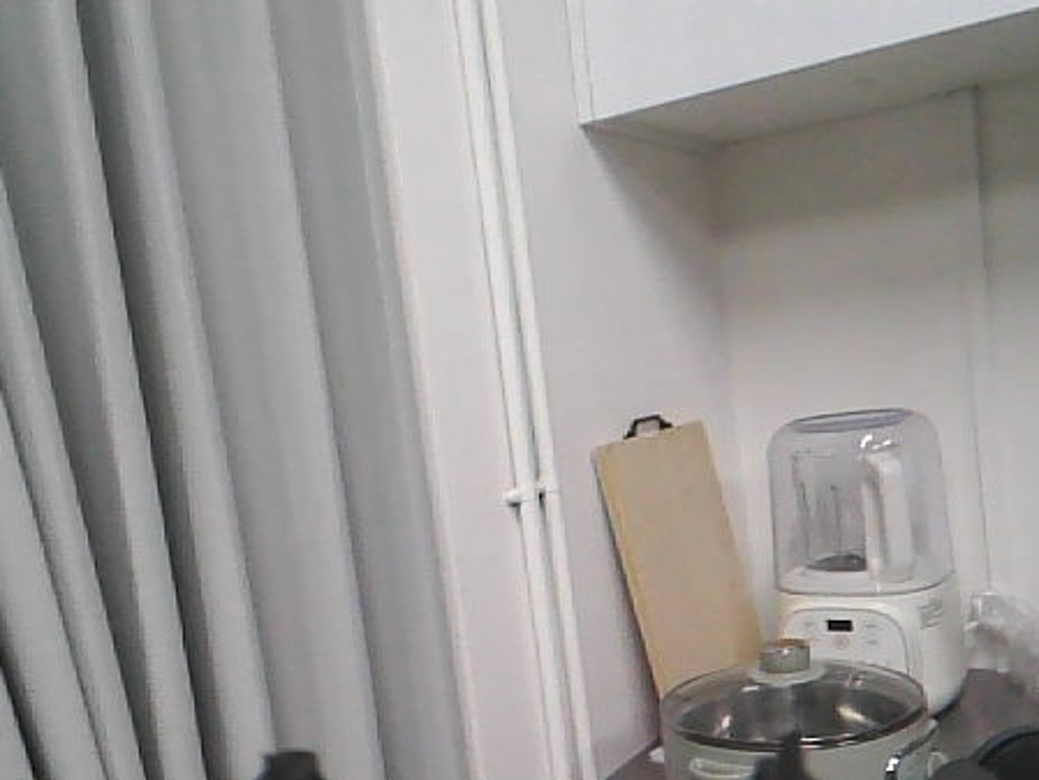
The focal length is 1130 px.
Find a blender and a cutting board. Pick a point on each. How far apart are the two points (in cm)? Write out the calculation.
Blender: at (864, 545), depth ≈ 134.1 cm
Cutting board: at (674, 558), depth ≈ 134.7 cm
Difference in the image plane ≈ 22.3 cm
Depth difference = 134.7 − 134.1 = 0.6 cm
Straight-line distance = √(difference in the image plane² + depth difference²) = √(22.3² + 0.6²) = 22.3 cm
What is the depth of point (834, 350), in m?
1.51
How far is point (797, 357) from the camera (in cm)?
154.1
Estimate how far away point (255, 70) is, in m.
0.89
